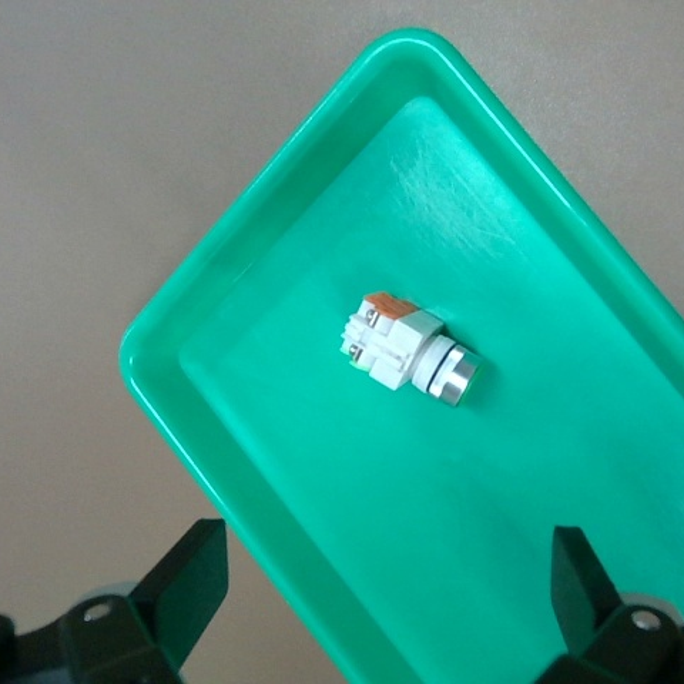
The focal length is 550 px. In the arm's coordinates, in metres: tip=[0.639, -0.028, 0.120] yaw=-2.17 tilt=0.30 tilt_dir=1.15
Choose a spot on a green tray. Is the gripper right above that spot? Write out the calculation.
Green tray: pixel (399, 513)
Going straight down, the gripper lands at: (474, 437)
Offset right in the image ≈ -0.043 m
Offset up in the image ≈ -0.047 m
Image right, in the arm's axes = (cos(yaw), sin(yaw)) = (cos(-2.17), sin(-2.17)) = (-0.564, -0.826)
Image up, in the arm's axes = (-sin(yaw), cos(yaw)) = (0.826, -0.564)
Move = offset right × image right + offset up × image up = -0.043 × (-0.564, -0.826) + (-0.047) × (0.826, -0.564) = (-0.015, 0.062) m
New position = tip + move = (0.639, -0.028) + (-0.015, 0.062) = (0.624, 0.034) m
Distance to move = √((-0.015)² + 0.062²) = 0.064 m
Lined up (within 0.02 m)? 0.064 ≥ 0.02, so no
